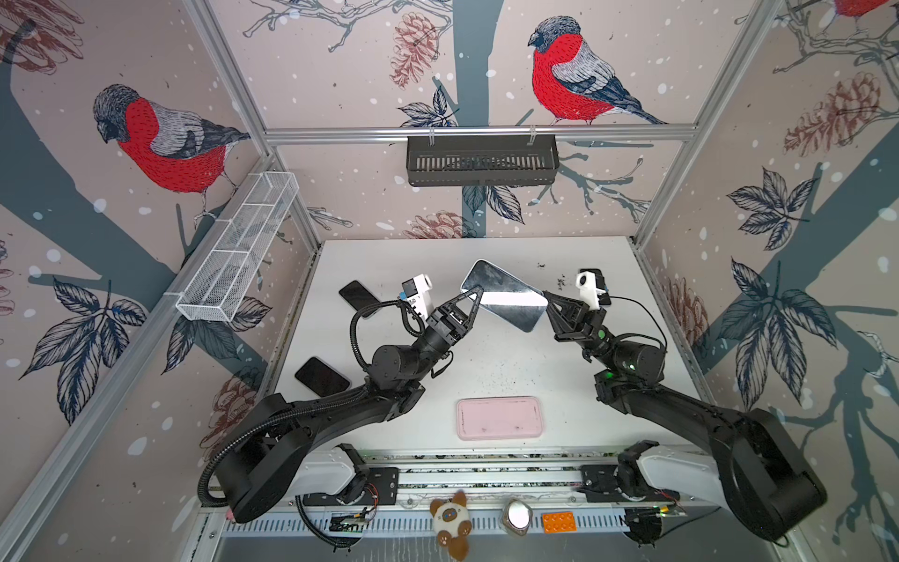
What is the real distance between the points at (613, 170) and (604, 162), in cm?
5.0
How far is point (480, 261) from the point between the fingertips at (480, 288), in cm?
4.8
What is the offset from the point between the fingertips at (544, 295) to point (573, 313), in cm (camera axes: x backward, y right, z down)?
-0.1, 5.5, 3.3
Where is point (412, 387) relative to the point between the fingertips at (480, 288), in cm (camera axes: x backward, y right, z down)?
0.0, -12.2, 17.8
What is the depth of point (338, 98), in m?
0.916
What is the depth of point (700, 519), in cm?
69.1
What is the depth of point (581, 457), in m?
0.811
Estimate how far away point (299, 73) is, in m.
0.878
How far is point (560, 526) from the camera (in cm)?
69.0
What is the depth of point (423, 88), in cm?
90.4
